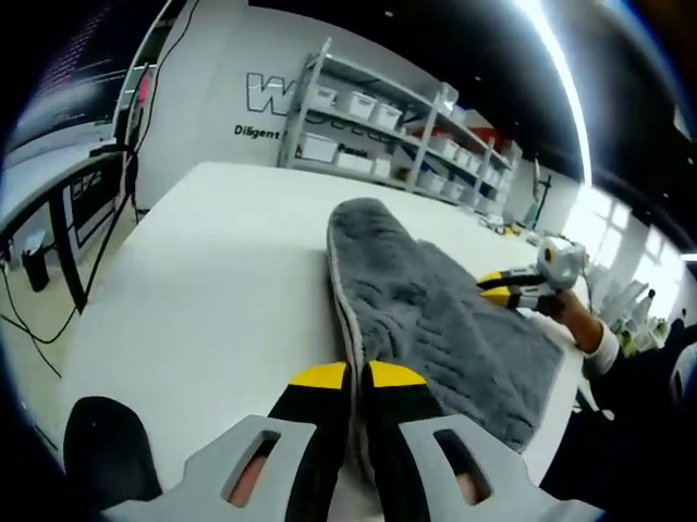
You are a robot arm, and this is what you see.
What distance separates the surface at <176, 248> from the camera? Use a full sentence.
The surface at <176, 248> has a depth from the camera of 22 cm.
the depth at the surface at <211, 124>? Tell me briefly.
The surface at <211, 124> sits 176 cm from the camera.
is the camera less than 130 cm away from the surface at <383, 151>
Nope
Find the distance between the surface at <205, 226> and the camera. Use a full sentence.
Relative to the camera, the surface at <205, 226> sits at a depth of 29 cm.
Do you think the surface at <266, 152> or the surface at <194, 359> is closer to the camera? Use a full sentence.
Comparing the surface at <266, 152> and the surface at <194, 359>, the smaller distance from the camera belongs to the surface at <194, 359>.
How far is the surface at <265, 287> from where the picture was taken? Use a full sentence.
In camera coordinates, the surface at <265, 287> has a depth of 22 cm.
